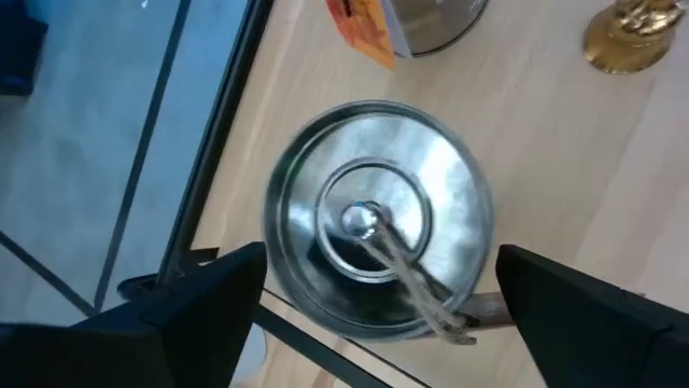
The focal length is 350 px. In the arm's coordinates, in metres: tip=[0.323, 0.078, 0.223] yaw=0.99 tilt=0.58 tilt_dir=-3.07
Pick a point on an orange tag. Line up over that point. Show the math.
Orange tag: pixel (374, 42)
Where the gripper would land: (426, 247)
Error right in the image ≈ -0.008 m
Error up in the image ≈ 0.085 m
Image right, in the arm's axes = (cos(yaw), sin(yaw)) = (cos(0.99), sin(0.99)) = (0.549, 0.836)
Image up, in the arm's axes = (-sin(yaw), cos(yaw)) = (-0.836, 0.549)
Move = error right · image right + error up · image up = -0.008 · (0.549, 0.836) + 0.085 · (-0.836, 0.549) = (-0.075, 0.040) m
Target = tip + move = (0.323, 0.078) + (-0.075, 0.040) = (0.248, 0.118) m
Length of the move = √((-0.075)² + 0.040²) = 0.085 m
Lined up before the move (within 0.02 m)? 0.085 ≥ 0.02, so no
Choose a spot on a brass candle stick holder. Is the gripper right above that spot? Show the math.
Brass candle stick holder: pixel (630, 32)
Where the gripper would land: (426, 247)
Error right in the image ≈ 0.088 m
Error up in the image ≈ 0.088 m
Image right, in the arm's axes = (cos(yaw), sin(yaw)) = (cos(0.99), sin(0.99)) = (0.549, 0.836)
Image up, in the arm's axes = (-sin(yaw), cos(yaw)) = (-0.836, 0.549)
Move = error right · image right + error up · image up = 0.088 · (0.549, 0.836) + 0.088 · (-0.836, 0.549) = (-0.025, 0.122) m
Target = tip + move = (0.323, 0.078) + (-0.025, 0.122) = (0.298, 0.200) m
Length of the move = √((-0.025)² + 0.122²) = 0.125 m
Lined up (within 0.02 m)? 0.125 ≥ 0.02, so no
